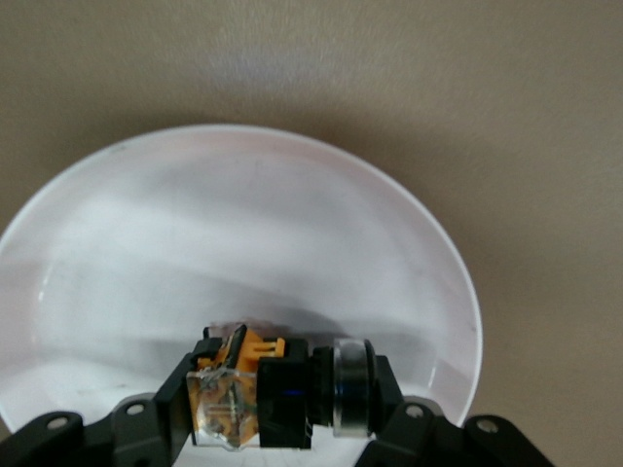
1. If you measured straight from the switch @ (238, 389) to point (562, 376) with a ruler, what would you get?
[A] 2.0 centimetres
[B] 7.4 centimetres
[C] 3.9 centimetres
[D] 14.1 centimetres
D
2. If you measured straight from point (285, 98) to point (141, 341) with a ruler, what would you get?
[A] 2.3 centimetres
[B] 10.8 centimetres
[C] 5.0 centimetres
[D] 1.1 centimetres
B
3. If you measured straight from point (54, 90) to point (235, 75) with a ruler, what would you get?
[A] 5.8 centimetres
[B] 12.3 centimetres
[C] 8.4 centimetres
A
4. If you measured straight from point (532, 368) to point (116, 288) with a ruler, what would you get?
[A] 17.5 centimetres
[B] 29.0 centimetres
A
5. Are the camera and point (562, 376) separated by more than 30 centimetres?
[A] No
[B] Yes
A
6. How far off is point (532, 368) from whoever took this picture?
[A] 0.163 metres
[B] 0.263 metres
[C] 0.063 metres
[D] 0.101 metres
A
